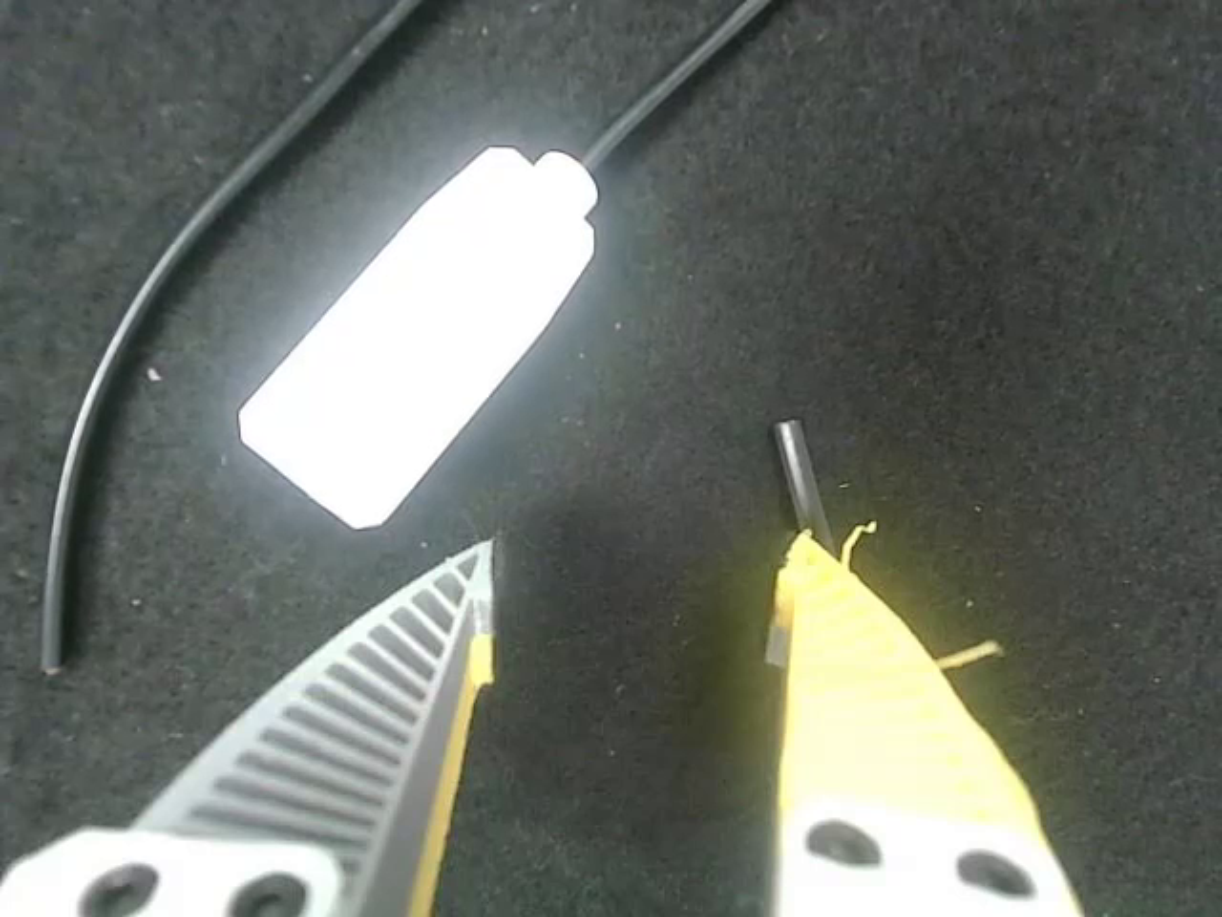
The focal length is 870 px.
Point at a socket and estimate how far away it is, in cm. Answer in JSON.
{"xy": [413, 365], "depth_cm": 10.3}
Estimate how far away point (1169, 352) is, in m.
0.155
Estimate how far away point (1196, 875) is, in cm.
18.2
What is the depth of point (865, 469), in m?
0.149
